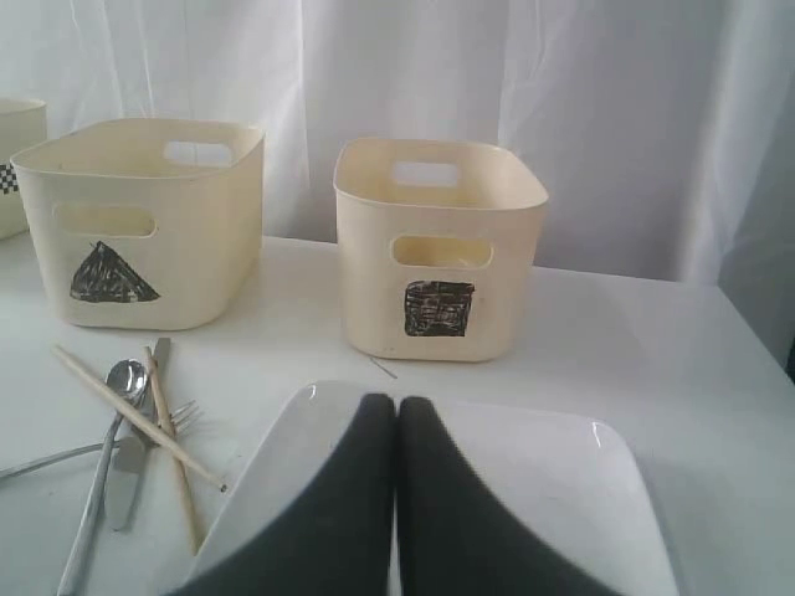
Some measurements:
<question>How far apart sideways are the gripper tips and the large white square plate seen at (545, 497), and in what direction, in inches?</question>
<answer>right 3.9 inches</answer>
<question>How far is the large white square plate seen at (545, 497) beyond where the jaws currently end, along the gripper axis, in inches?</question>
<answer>8.6 inches</answer>
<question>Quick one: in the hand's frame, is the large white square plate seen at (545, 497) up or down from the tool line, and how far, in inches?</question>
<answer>down 8.0 inches</answer>
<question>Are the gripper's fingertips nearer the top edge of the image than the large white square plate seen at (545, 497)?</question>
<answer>yes</answer>
